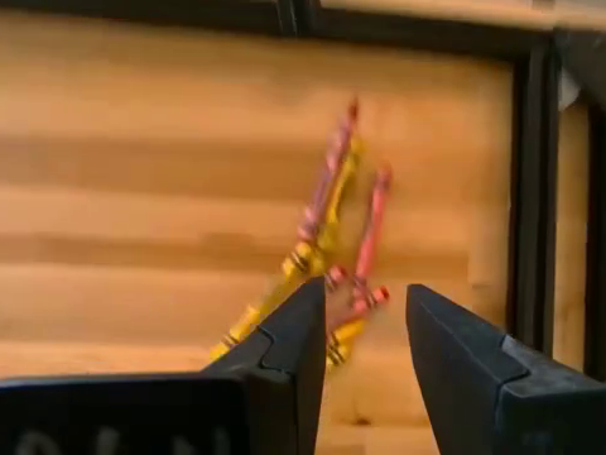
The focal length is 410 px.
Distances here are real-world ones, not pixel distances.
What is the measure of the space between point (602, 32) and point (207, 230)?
26.6 centimetres

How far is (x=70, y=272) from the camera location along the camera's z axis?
0.793 ft

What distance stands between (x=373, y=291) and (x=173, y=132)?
15.0cm

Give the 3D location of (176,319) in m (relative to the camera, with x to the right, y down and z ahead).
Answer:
(-0.073, 0.053, 0.243)

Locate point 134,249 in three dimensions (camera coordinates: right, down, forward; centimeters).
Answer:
(-9.6, 1.3, 24.3)

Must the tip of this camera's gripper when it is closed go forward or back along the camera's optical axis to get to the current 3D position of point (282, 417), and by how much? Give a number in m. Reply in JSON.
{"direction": "back", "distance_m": 0.058}

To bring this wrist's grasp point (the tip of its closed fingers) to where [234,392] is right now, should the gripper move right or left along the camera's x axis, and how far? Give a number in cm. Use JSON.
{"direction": "left", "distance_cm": 2.6}

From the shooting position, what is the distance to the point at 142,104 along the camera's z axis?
24.4 centimetres

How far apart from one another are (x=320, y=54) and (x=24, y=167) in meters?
0.181

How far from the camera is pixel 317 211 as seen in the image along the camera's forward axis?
246 mm

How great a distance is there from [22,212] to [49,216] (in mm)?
15

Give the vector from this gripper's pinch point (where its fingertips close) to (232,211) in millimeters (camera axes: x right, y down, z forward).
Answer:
(-60, -28, 137)

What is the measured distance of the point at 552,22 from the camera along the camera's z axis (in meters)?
0.235

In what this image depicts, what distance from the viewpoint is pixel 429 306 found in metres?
0.086

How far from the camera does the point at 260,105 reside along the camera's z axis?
246 mm

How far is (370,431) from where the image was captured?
0.800ft

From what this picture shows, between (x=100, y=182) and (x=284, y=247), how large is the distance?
0.364ft

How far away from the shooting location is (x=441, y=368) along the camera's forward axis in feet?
0.258

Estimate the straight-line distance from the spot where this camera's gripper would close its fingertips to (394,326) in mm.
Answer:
149

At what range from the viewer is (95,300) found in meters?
0.242

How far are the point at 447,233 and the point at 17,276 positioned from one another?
0.250 metres

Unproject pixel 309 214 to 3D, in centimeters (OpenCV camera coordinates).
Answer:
(0.5, -0.8, 24.6)
